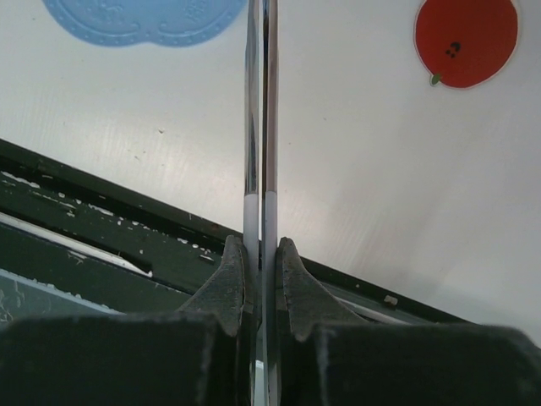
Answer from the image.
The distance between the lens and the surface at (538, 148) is 12.9 in.
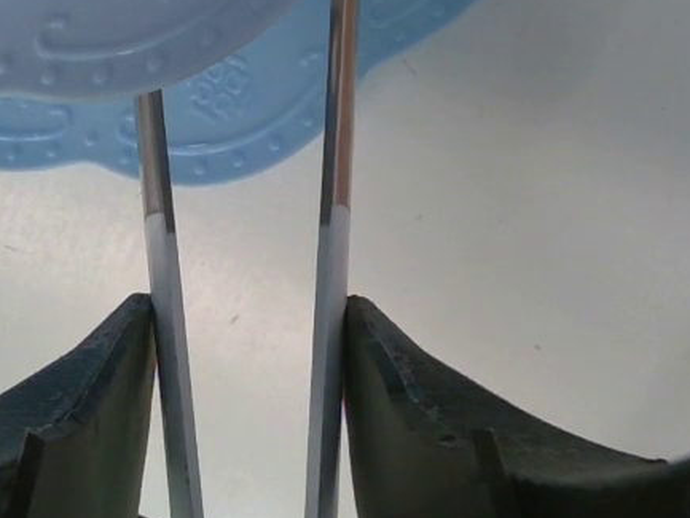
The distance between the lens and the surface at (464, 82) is 8.9 in.
